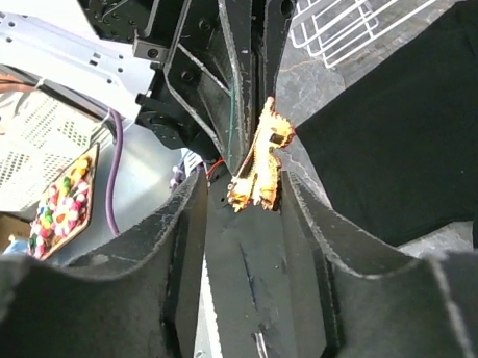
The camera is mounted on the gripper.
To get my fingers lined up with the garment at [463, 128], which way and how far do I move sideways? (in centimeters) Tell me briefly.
For the garment at [463, 128]: 19.1 cm to the right.
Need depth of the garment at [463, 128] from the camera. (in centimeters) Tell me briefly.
Close to 35.5 cm.
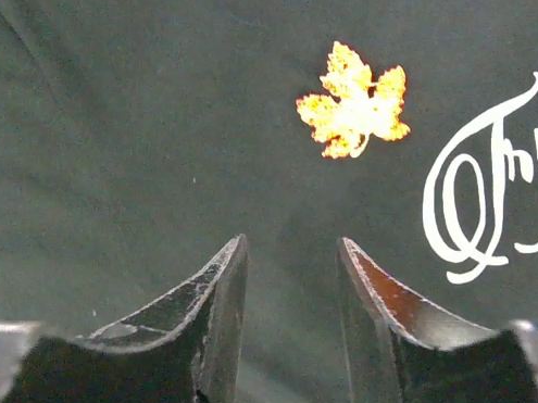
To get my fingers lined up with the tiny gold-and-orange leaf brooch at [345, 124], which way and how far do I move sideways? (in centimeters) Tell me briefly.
For the tiny gold-and-orange leaf brooch at [345, 124]: 2.2 cm to the right.
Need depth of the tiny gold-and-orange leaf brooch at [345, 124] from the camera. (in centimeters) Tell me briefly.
Close to 17.7 cm.
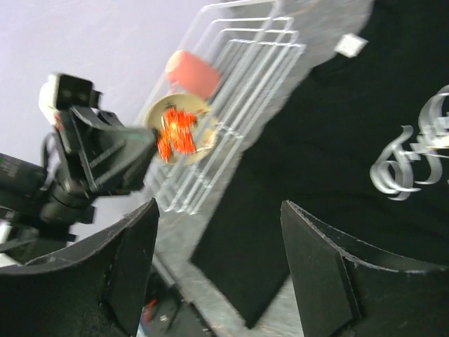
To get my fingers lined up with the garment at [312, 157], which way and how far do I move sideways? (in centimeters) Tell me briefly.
For the garment at [312, 157]: 13.1 cm to the right.
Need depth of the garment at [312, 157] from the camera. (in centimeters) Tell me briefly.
Close to 39.1 cm.
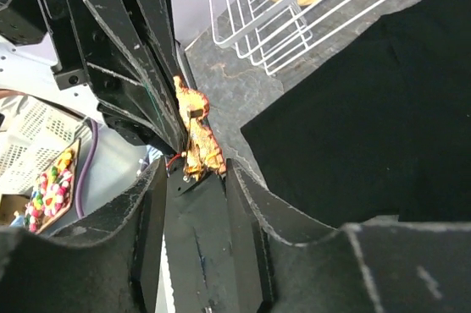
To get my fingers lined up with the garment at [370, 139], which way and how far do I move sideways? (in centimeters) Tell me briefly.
For the garment at [370, 139]: 17.3 cm to the right.
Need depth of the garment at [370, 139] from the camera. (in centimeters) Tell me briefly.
Close to 33.1 cm.
